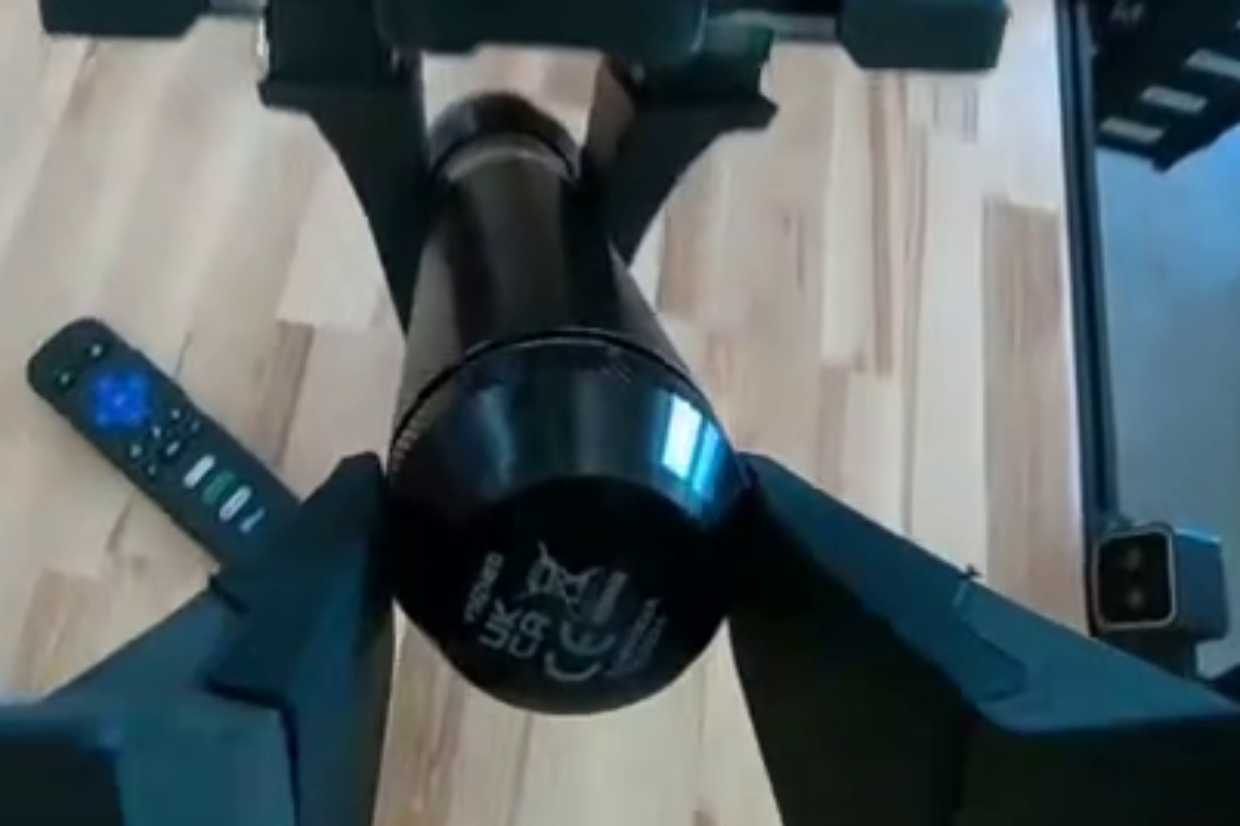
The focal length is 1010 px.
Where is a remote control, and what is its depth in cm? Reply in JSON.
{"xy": [165, 434], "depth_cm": 42.3}
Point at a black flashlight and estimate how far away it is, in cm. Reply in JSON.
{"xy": [530, 403], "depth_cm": 9.3}
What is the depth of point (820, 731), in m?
0.082
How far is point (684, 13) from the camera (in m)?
0.136
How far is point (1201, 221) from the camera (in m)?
1.511
